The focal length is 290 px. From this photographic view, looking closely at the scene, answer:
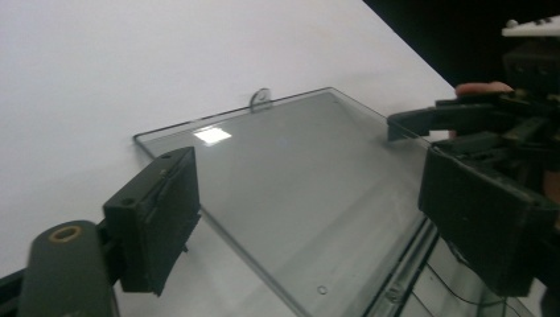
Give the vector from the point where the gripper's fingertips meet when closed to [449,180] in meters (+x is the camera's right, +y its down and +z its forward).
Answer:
(0.041, 0.005, -0.026)

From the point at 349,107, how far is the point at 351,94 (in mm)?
28

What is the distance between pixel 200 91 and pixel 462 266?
0.717 feet

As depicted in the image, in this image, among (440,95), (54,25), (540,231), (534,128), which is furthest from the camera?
(440,95)

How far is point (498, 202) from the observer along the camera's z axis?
0.068 meters

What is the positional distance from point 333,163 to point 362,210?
0.039 meters

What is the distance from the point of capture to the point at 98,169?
12.4cm

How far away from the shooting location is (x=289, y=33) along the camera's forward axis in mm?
299

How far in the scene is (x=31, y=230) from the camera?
0.100 metres

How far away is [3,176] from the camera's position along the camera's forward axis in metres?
0.105

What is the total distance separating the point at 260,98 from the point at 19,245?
15.3 cm

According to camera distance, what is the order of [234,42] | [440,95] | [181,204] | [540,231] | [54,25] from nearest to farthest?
[540,231], [181,204], [54,25], [234,42], [440,95]

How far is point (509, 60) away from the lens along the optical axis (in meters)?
0.213

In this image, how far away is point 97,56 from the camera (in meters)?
0.160

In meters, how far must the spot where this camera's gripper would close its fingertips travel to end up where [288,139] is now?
0.087

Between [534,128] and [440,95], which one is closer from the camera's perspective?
[534,128]

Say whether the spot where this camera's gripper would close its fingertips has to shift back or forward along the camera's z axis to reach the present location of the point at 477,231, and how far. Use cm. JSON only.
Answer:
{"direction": "back", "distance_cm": 3.7}

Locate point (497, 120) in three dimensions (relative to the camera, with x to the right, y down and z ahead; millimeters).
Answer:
(167, -29, 219)

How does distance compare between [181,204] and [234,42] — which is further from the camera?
[234,42]

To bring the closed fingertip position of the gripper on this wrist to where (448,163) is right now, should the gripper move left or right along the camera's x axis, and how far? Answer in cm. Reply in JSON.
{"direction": "right", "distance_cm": 4.1}

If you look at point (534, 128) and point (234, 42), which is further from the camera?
point (234, 42)

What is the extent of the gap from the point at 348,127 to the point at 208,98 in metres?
0.121

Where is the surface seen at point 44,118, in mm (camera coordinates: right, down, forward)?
(-104, -18, 125)

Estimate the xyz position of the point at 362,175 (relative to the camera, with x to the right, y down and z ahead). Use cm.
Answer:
(6.1, 1.2, 21.3)

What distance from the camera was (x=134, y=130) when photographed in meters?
0.143

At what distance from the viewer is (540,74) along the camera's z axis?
0.648 ft

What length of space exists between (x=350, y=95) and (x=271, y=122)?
11.8cm
